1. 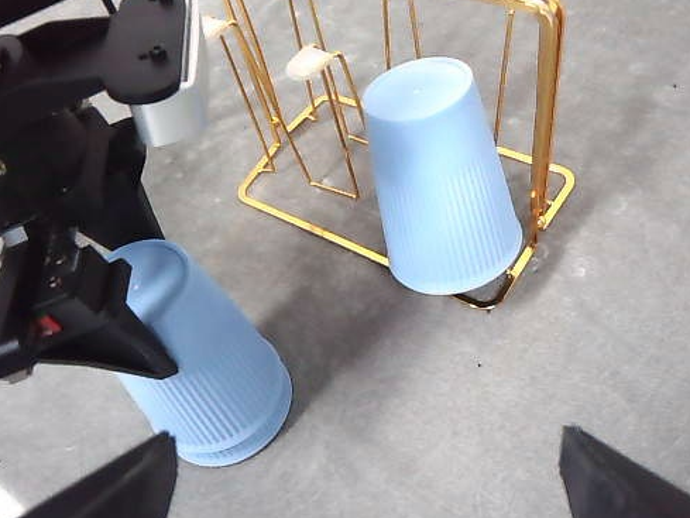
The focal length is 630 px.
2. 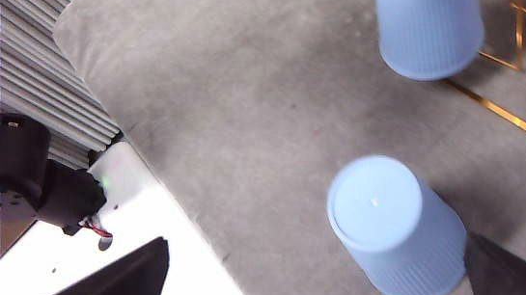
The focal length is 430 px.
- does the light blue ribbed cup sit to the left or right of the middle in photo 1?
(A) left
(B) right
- (B)
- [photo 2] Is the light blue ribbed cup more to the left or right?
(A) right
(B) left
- (A)
